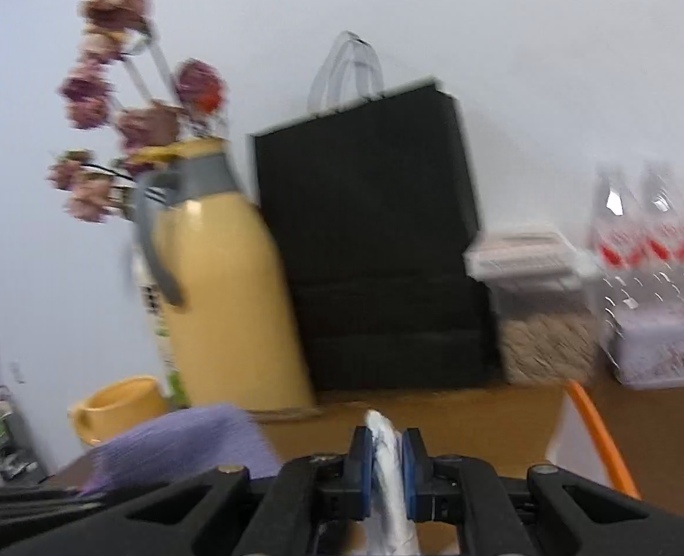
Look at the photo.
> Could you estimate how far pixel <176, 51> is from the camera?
Estimated at 26 in.
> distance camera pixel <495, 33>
Roughly 18 in.
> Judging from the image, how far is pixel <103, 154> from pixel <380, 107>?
Looks like 26 in.
